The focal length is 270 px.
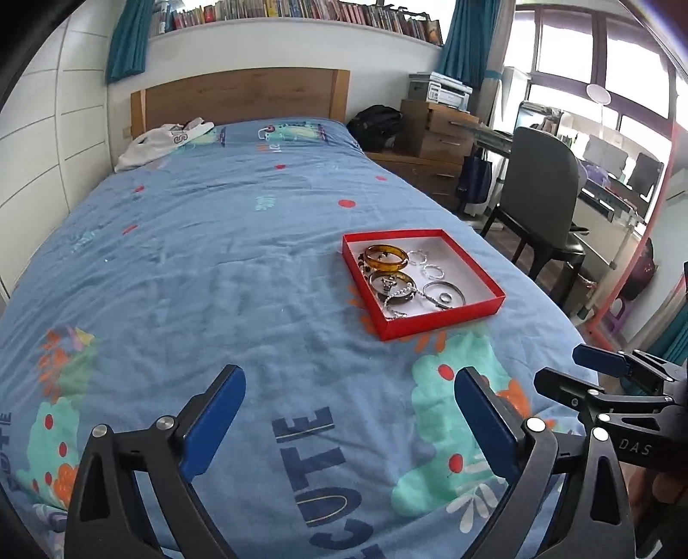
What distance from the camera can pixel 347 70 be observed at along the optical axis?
1360 millimetres

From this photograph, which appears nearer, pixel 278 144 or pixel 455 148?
pixel 278 144

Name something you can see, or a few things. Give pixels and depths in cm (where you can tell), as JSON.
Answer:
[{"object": "blue patterned bedspread", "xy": [215, 258], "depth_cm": 40.7}, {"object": "wooden headboard", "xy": [241, 95], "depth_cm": 128.2}, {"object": "dark chair", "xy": [542, 194], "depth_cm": 82.5}, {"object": "amber bangle", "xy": [387, 265]}, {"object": "black bag", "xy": [376, 121], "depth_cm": 150.4}, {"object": "shallow red box", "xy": [443, 316], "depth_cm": 32.8}]

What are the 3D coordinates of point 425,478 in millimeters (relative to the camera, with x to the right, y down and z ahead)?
(74, 183, 207)

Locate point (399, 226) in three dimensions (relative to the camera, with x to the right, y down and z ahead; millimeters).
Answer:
(108, -145, 555)

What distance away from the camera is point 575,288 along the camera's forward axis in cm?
106.0

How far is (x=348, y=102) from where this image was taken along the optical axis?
156.1cm

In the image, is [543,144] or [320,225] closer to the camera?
[320,225]

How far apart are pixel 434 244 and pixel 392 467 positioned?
40.8cm

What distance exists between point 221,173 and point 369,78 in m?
1.475

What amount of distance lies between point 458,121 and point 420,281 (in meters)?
1.688

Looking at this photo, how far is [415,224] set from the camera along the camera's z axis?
573mm

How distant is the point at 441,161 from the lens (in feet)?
5.573

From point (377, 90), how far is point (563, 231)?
1.600 m

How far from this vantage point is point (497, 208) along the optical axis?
43.71 inches

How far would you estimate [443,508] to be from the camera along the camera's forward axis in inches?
6.93

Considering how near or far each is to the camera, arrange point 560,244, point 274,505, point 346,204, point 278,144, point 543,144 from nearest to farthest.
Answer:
1. point 274,505
2. point 346,204
3. point 543,144
4. point 560,244
5. point 278,144

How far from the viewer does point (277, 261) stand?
1.375 feet
